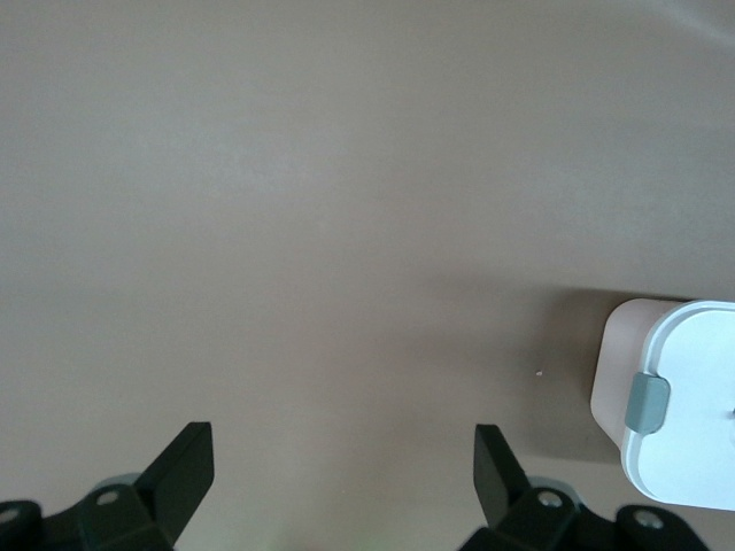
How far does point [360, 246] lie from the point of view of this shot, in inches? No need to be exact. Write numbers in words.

Twenty-four inches

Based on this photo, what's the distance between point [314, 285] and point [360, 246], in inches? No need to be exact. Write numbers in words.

Three inches

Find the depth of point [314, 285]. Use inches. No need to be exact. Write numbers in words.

Twenty-four inches

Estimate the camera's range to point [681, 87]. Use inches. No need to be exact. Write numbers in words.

Twenty-three inches

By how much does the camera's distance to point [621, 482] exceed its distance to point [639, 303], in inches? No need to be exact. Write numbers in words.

Four inches

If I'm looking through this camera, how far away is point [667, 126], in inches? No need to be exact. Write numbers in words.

Twenty-three inches

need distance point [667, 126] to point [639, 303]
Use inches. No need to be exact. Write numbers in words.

Nine inches

